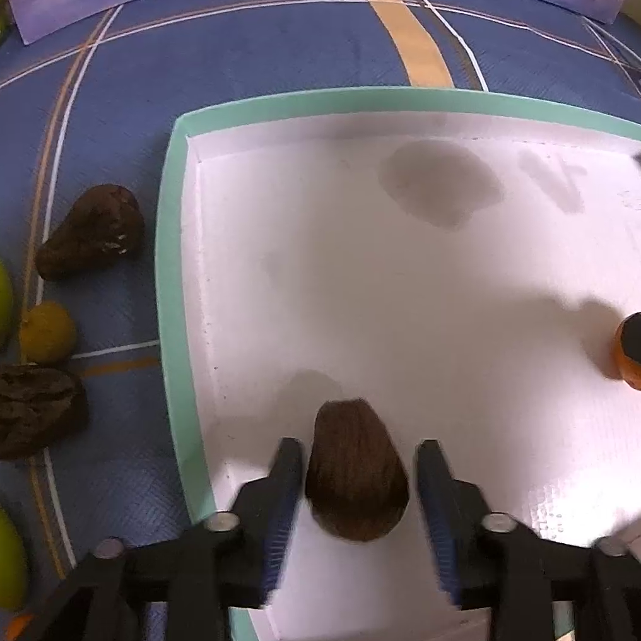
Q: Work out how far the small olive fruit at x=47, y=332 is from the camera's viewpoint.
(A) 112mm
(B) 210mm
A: (A) 112mm
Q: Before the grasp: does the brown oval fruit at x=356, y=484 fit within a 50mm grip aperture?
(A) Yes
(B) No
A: (A) Yes
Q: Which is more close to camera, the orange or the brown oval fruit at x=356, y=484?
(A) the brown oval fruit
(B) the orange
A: (A) the brown oval fruit
